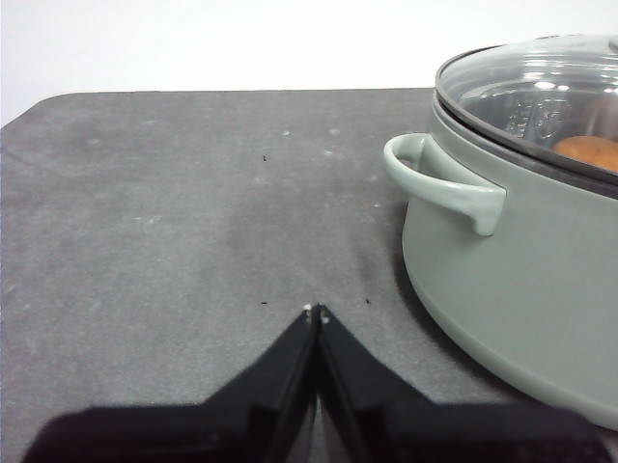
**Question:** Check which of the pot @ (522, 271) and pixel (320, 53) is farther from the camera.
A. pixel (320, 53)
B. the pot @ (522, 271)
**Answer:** A

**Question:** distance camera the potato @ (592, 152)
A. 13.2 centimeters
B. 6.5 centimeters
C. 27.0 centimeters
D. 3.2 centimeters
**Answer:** C

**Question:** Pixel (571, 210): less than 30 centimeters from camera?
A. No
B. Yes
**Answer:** B

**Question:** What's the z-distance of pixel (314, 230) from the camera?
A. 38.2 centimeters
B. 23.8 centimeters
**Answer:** A

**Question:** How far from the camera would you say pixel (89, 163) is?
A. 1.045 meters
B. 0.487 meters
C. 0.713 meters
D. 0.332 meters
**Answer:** B

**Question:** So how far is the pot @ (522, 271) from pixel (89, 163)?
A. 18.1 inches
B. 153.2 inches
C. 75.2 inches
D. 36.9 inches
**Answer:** A

